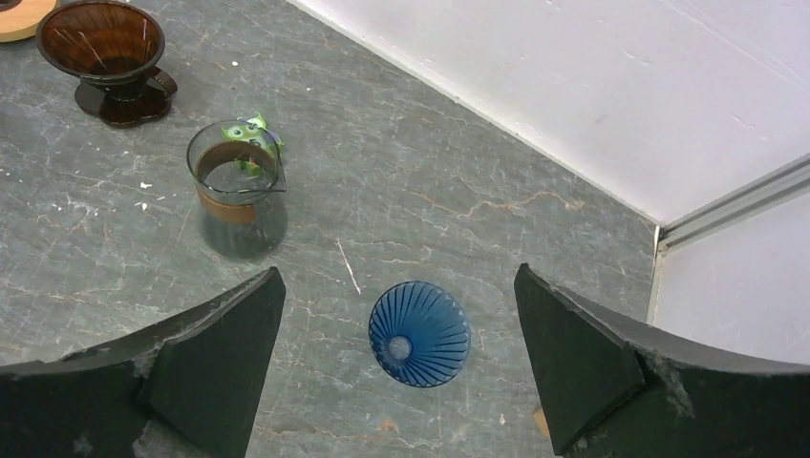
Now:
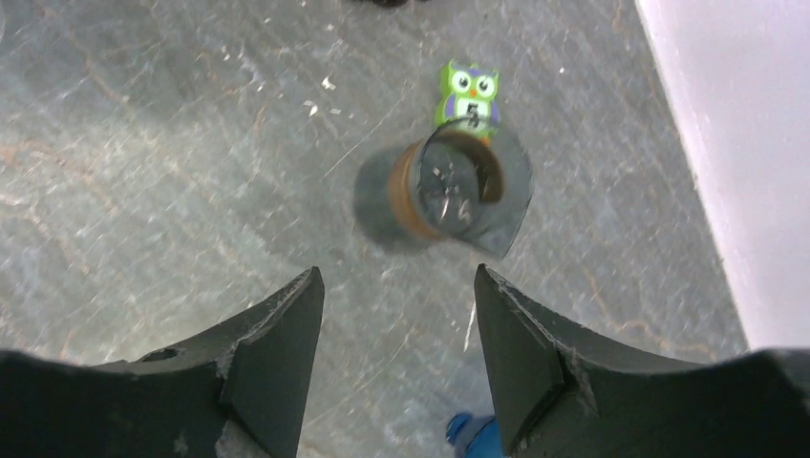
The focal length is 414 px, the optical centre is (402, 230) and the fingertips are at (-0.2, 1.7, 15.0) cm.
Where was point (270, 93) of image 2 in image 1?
[105, 212]
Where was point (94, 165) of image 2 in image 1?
out of view
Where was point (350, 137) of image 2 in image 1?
[181, 208]
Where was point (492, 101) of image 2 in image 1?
[266, 131]
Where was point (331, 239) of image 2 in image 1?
[208, 278]
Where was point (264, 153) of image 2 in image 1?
[123, 251]
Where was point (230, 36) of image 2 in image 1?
[55, 195]
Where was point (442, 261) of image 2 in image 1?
[301, 246]
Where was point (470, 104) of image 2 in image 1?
[250, 141]
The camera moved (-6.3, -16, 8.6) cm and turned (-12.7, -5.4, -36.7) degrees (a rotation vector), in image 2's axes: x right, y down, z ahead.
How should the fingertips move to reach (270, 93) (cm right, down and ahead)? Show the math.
In image 1: (105, 212)
Lens distortion: small
With the camera's turn undone = (105, 212) rotated by (12.7, 5.4, 36.7) degrees = (236, -42)
Disparity in y = -42 − 93 = -135 px
Pixels from centre = -42 − 230 = -272 px
Depth = (focal length × move down − pixels from centre × move ahead) ÷ disparity = (414 × (-16) − (-272) × 8.6) ÷ (-135) = (-6624 − (-2339.2)) ÷ (-135) = -4284.8 ÷ (-135) = 31.7 cm
Right of the camera = (x − centre x) × depth ÷ focal length = (270 − 402) × 31.7 ÷ 414 = -10.1 cm
Down from the camera = (y − centre y) × depth ÷ focal length = (93 − 230) × 31.7 ÷ 414 = -10.5 cm
From the fingertips = (right, down, depth) − fingertips = (-10.1, -10.5, 31.7) − (-0.2, 1.7, 15.0) = (-9.9, -12.2, 16.7) cm
Between the fingers? no
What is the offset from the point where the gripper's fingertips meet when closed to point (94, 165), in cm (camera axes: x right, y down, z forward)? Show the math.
In image 1: out of view, so can't triangulate
Depth by eye ≈ 27.7 cm
Right of the camera ≈ -20.9 cm
Down from the camera ≈ -4.4 cm
From the fingertips = (right, down, depth) − fingertips = (-20.9, -4.4, 27.7) − (-0.2, 1.7, 15.0) = (-20.7, -6.1, 12.7) cm
Between the fingers? no
